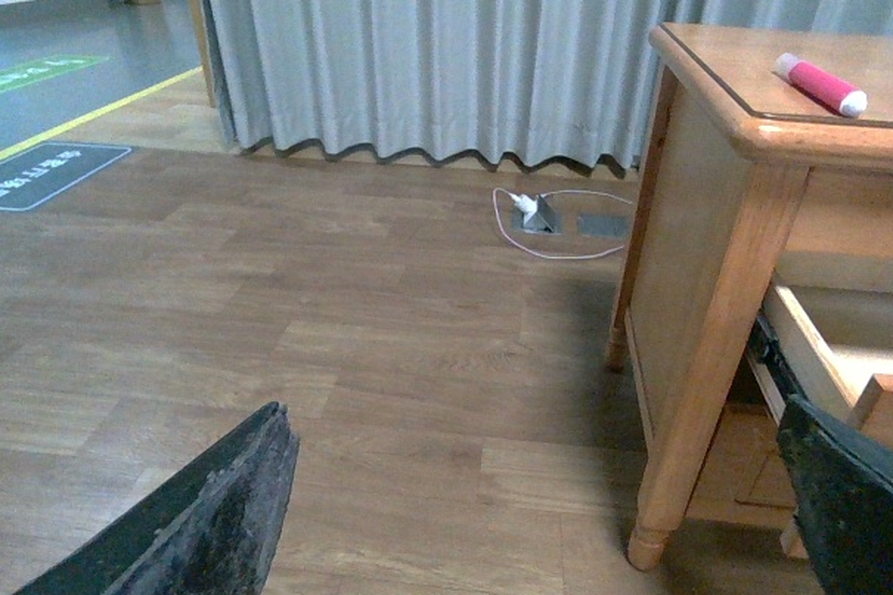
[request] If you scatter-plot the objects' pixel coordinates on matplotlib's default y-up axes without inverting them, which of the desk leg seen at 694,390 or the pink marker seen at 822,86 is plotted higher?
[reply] the desk leg
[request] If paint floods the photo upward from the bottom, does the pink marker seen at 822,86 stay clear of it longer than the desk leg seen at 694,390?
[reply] yes
